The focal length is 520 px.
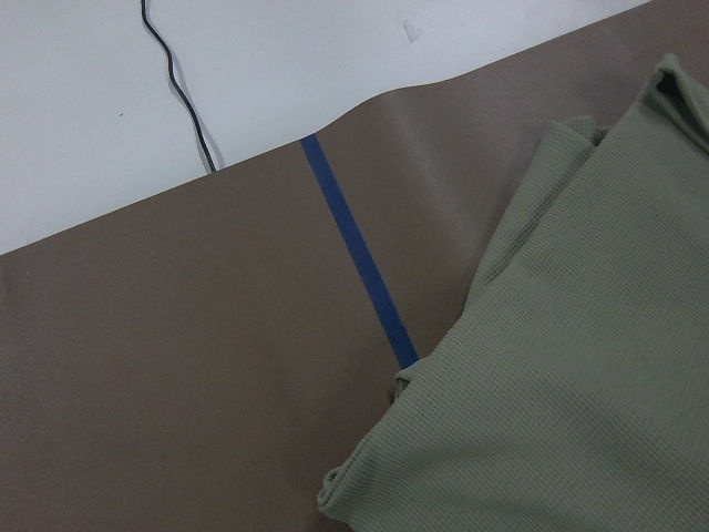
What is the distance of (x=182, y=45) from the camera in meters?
0.49

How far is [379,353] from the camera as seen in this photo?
0.26m

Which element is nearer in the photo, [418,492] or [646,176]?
[418,492]

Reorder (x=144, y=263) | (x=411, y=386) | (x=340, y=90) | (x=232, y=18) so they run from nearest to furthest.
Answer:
(x=411, y=386)
(x=144, y=263)
(x=340, y=90)
(x=232, y=18)

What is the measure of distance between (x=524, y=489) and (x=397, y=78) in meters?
0.35

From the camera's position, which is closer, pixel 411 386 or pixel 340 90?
pixel 411 386

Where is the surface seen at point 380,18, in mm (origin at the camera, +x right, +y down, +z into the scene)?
(24, -233, 478)

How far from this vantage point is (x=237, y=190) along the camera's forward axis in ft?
1.00

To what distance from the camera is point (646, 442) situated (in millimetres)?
237

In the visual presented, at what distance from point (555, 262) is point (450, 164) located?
8.1 centimetres

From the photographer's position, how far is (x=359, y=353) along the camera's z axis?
0.869 ft

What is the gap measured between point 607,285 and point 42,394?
0.990 feet

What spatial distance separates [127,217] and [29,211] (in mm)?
188

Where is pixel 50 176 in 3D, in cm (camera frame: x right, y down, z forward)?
(-26.2, -7.9, 44.3)

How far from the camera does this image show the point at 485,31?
0.46m

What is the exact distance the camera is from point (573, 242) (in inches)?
10.85

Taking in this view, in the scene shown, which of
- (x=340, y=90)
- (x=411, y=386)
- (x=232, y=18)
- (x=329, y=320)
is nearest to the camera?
(x=411, y=386)

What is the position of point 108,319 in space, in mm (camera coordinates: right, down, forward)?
(-136, 28, 284)

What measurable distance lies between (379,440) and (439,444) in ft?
0.09

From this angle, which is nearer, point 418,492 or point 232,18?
point 418,492

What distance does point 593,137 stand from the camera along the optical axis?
298mm

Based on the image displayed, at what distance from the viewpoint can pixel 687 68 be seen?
1.021 feet

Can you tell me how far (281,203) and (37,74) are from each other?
13.82 inches
